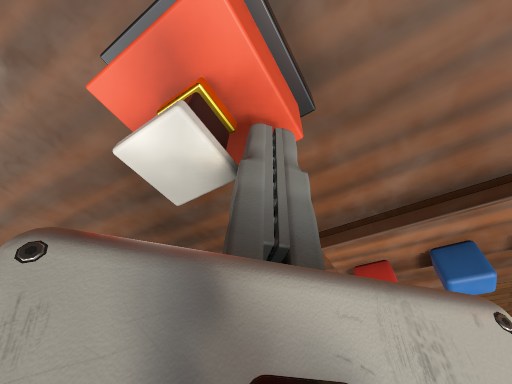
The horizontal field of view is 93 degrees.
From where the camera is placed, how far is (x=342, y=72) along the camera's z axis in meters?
0.187

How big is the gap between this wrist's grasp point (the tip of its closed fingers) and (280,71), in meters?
0.048

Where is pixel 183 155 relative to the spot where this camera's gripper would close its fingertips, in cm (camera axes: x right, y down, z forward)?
(-3.7, 2.3, -4.0)

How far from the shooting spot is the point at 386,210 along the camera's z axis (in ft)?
0.959

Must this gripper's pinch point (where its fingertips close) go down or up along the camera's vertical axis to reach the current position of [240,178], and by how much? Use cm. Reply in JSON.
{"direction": "down", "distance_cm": 3.3}

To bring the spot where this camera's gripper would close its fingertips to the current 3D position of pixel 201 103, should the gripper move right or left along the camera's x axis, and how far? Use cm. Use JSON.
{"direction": "left", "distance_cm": 3.3}

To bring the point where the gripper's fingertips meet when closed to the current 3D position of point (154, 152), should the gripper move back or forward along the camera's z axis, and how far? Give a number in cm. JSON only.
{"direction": "back", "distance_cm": 4.0}

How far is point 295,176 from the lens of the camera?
93mm

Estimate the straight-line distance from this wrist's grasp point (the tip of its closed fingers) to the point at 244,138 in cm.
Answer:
1.7

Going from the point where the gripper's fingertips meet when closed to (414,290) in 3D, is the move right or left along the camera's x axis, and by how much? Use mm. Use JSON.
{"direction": "right", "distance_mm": 28}

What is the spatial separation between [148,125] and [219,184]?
3.8 centimetres

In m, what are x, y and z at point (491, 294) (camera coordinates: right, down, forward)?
(2.121, 0.923, 2.190)

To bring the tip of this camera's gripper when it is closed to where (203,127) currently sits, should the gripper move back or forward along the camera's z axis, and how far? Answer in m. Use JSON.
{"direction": "back", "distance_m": 0.044}

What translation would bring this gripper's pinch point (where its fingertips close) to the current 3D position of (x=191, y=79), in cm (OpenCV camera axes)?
(-4.1, -2.1, -1.5)

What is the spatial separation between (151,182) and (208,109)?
0.045 meters

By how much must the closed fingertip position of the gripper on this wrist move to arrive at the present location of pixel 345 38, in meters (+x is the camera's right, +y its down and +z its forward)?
(0.056, -0.070, 0.030)

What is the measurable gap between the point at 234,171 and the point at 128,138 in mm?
45

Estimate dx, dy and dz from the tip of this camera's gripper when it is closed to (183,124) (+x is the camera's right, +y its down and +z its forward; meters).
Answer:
(-0.034, 0.012, -0.050)

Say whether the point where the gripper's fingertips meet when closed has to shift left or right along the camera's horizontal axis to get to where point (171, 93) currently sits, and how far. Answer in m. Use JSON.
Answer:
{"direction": "left", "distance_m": 0.053}

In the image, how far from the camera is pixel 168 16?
108 millimetres
